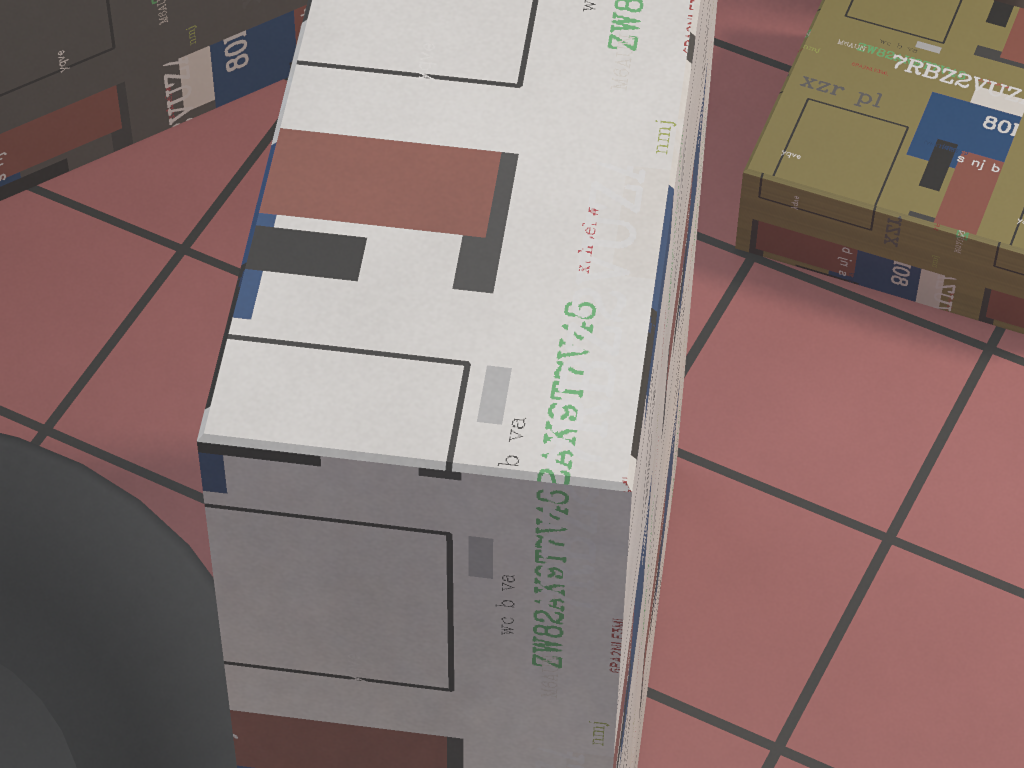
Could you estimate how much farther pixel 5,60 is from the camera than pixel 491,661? roughly 9.6 in
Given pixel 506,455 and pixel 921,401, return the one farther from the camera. pixel 921,401
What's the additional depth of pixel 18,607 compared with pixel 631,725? roughly 3.9 in
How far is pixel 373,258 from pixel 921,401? roughly 10.9 in
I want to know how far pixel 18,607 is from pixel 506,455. roughly 9.9 in
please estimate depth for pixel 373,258 roughly 15.7 in
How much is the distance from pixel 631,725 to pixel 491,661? roughly 4.0 in
